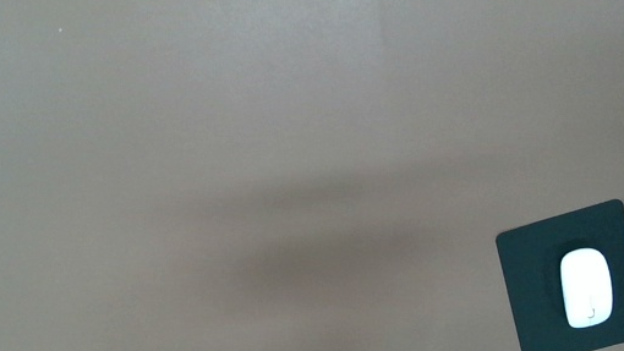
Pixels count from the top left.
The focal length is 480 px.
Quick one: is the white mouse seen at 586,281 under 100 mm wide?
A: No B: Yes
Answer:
B
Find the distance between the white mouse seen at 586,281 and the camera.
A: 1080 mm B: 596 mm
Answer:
B
